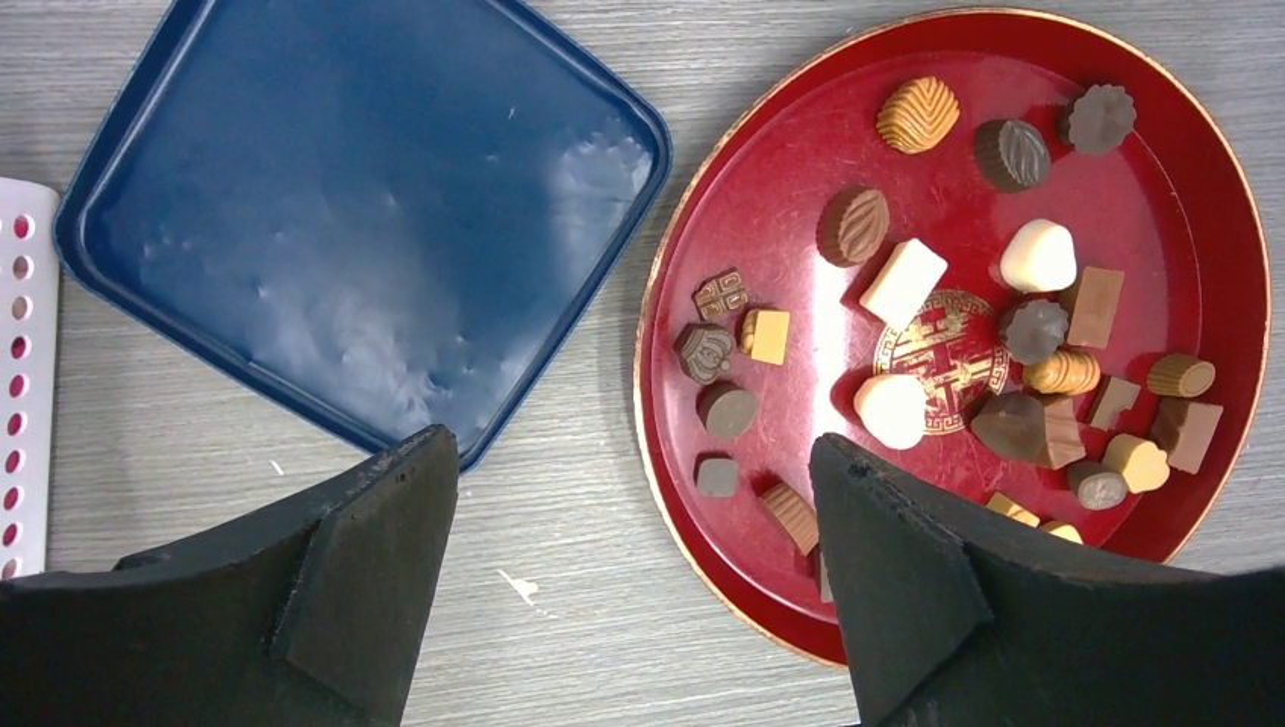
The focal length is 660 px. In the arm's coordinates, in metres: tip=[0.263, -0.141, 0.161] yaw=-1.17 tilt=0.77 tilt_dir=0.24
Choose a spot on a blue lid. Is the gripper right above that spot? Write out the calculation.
Blue lid: at (372, 174)
Spot straight below the gripper: (587, 369)
Error right in the picture ≈ -0.088 m
Error up in the picture ≈ 0.083 m
Picture right, in the arm's axes = (cos(yaw), sin(yaw)) = (cos(-1.17), sin(-1.17)) = (0.390, -0.921)
Picture up, in the arm's axes = (-sin(yaw), cos(yaw)) = (0.921, 0.390)
Move = error right · picture right + error up · picture up = -0.088 · (0.390, -0.921) + 0.083 · (0.921, 0.390) = (0.042, 0.113) m
Goal = tip + move = (0.263, -0.141) + (0.042, 0.113) = (0.305, -0.028) m
Distance to move = √(0.042² + 0.113²) = 0.121 m
Lined up (within 0.02 m)? 0.121 ≥ 0.02, so no
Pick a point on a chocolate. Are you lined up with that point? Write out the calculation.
Chocolate: at (1014, 162)
Spot straight below the gripper: (587, 369)
Error right in the picture ≈ 0.186 m
Error up in the picture ≈ 0.091 m
Picture right, in the arm's axes = (cos(yaw), sin(yaw)) = (cos(-1.17), sin(-1.17)) = (0.390, -0.921)
Picture up, in the arm's axes = (-sin(yaw), cos(yaw)) = (0.921, 0.390)
Move = error right · picture right + error up · picture up = 0.186 · (0.390, -0.921) + 0.091 · (0.921, 0.390) = (0.156, -0.136) m
Goal = tip + move = (0.263, -0.141) + (0.156, -0.136) = (0.419, -0.277) m
Distance to move = √(0.156² + (-0.136)²) = 0.207 m
Lined up (within 0.02 m)? 0.207 ≥ 0.02, so no
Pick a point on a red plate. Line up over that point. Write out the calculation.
Red plate: at (1153, 203)
Spot straight below the gripper: (587, 369)
Error right in the picture ≈ 0.273 m
Error up in the picture ≈ 0.078 m
Picture right, in the arm's axes = (cos(yaw), sin(yaw)) = (cos(-1.17), sin(-1.17)) = (0.390, -0.921)
Picture up, in the arm's axes = (-sin(yaw), cos(yaw)) = (0.921, 0.390)
Move = error right · picture right + error up · picture up = 0.273 · (0.390, -0.921) + 0.078 · (0.921, 0.390) = (0.178, -0.221) m
Goal = tip + move = (0.263, -0.141) + (0.178, -0.221) = (0.441, -0.362) m
Distance to move = √(0.178² + (-0.221)²) = 0.284 m
Lined up to begin with (within 0.02 m)? 0.284 ≥ 0.02, so no
